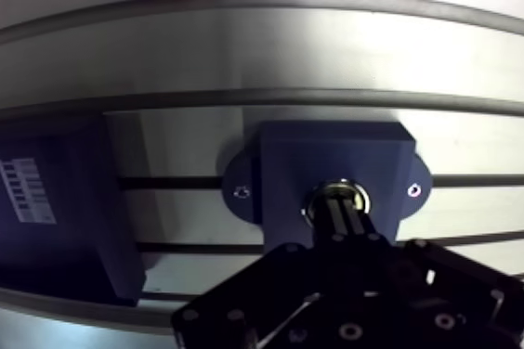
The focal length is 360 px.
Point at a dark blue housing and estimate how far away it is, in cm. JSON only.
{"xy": [283, 158], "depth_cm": 16.6}
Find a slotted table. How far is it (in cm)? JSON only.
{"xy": [255, 66], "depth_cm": 16.8}
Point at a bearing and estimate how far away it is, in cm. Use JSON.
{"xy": [358, 193], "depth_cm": 17.2}
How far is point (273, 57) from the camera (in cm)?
16.5
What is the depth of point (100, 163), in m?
0.176
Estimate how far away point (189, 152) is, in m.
0.191
